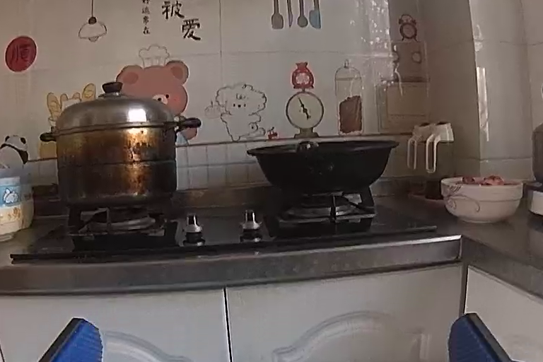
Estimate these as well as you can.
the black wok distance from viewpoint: 81 cm.
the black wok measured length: 25 cm.
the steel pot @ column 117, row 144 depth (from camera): 76 cm.
